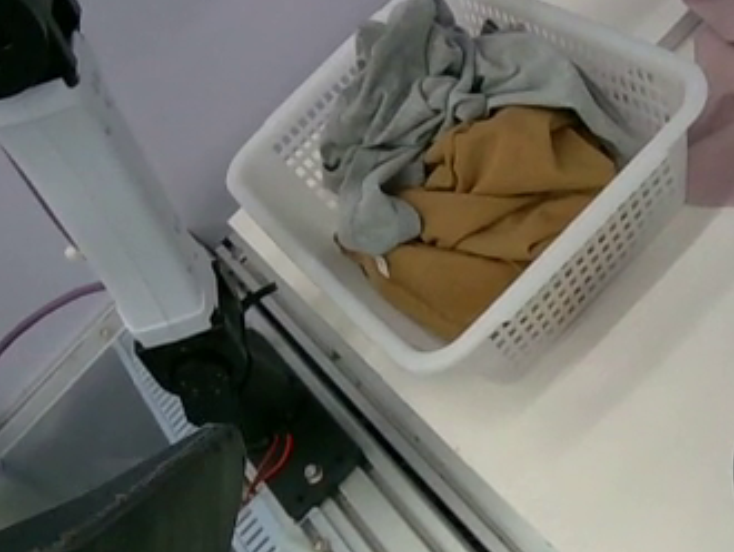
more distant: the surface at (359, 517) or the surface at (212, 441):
the surface at (359, 517)
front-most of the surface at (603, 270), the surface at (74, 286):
the surface at (603, 270)
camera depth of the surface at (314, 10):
92 centimeters
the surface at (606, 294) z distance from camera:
60 centimeters
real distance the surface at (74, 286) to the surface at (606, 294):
56 centimeters
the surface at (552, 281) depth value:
53 centimeters
